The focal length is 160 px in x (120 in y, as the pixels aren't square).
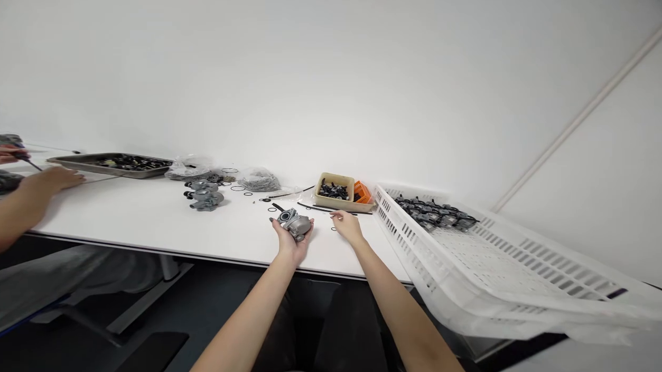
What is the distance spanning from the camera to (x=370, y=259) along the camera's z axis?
0.34 m

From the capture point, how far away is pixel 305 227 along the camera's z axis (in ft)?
1.30

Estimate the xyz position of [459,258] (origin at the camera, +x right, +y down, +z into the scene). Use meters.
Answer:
(0.390, 0.291, 0.495)

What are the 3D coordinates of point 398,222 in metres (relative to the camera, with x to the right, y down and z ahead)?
(0.209, 0.149, 0.508)

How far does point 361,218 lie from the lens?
0.73 m

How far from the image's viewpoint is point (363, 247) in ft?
1.17

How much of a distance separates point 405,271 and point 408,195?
1.670 ft

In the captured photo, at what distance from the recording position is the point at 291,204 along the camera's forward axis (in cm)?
66.0

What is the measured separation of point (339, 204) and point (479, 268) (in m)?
0.48

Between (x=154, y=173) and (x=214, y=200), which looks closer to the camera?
(x=214, y=200)

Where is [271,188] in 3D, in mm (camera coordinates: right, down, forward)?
(-260, 14, 713)

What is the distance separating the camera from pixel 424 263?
0.36m

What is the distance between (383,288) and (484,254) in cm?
48.7

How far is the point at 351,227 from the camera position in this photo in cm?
39.9

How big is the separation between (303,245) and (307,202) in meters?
0.30

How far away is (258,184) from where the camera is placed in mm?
670

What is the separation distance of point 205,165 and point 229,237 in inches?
17.65

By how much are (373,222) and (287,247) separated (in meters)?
0.40

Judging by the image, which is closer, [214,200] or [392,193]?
[214,200]

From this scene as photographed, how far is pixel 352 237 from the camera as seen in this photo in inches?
14.79
